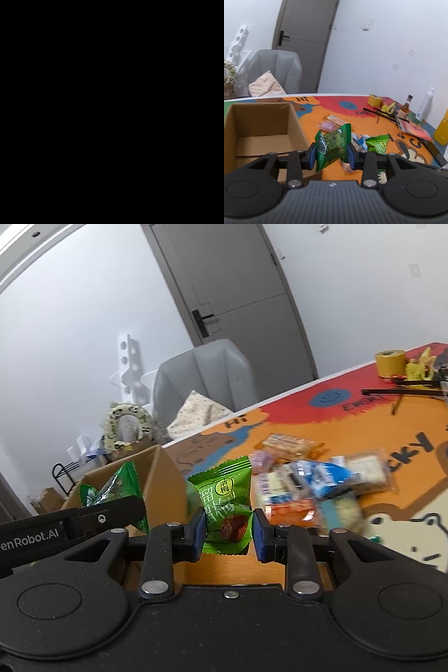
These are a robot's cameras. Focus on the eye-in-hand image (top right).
the dark green packet seen at (333, 146) distance to camera: 0.138 m
depth to point (256, 165): 0.075 m
excess range of point (346, 103) relative to point (346, 131): 0.491 m
depth reading for point (324, 80): 2.053 m
